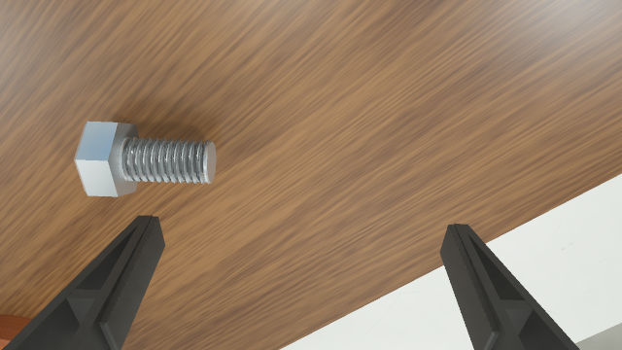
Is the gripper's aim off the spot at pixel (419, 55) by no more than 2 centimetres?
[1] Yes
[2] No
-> [2] No
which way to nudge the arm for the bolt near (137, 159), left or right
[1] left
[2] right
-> [1] left
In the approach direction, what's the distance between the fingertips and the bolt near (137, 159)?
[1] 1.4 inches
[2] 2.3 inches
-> [2] 2.3 inches
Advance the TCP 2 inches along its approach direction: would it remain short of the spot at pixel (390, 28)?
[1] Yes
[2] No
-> [1] Yes
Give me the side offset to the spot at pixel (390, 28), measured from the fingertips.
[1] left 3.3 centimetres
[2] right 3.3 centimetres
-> [2] right 3.3 centimetres
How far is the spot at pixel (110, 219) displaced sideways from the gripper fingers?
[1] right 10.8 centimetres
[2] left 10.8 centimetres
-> [2] left 10.8 centimetres
